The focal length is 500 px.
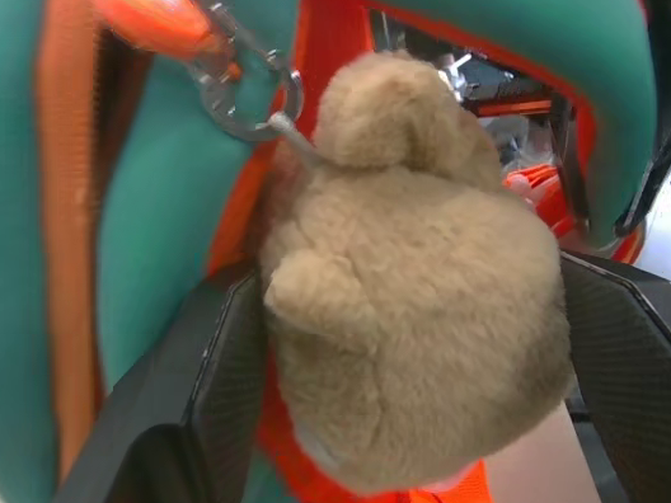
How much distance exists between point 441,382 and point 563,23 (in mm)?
58

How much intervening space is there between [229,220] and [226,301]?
13 millimetres

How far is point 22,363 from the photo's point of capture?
0.264 ft

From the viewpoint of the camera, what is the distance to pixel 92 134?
0.237ft

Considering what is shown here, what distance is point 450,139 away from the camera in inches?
3.25

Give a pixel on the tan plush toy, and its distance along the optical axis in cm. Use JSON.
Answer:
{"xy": [413, 297], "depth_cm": 7.7}

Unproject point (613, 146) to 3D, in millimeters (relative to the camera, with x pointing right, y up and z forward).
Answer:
(53, 20, 92)

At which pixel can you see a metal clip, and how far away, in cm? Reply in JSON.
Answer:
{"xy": [237, 87], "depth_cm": 7.2}

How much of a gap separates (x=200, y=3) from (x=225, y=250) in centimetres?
3.7

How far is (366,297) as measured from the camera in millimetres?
76

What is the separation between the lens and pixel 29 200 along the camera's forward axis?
0.074m

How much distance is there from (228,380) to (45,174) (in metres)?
0.040

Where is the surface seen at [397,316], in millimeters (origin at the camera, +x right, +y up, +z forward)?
(10, -10, 77)

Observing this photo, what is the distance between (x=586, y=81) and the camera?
0.077 meters

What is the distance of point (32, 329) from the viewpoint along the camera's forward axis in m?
0.080

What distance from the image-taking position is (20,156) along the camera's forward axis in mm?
72
